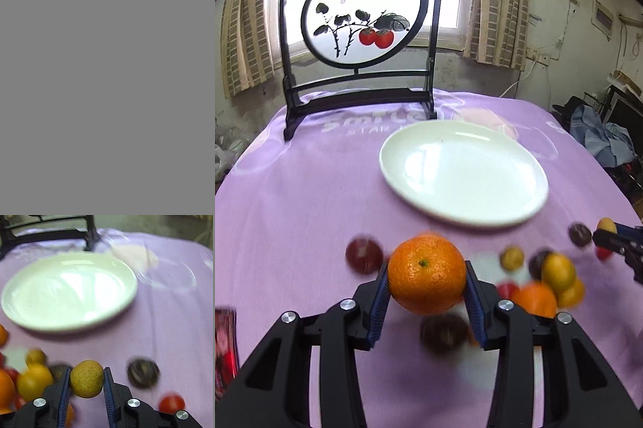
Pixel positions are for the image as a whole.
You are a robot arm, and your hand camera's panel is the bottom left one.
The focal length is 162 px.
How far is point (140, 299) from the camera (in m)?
0.278
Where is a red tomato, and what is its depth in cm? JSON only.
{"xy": [172, 403], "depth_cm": 14.1}
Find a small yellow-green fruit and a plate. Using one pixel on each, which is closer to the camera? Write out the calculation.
Small yellow-green fruit: pixel (87, 382), depth ≈ 9.9 cm
Plate: pixel (69, 291), depth ≈ 30.8 cm
Comparison: 9.9 < 30.8
Answer: small yellow-green fruit
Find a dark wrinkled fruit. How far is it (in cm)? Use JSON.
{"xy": [143, 372], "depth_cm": 17.5}
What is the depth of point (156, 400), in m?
0.168
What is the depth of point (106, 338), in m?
0.235
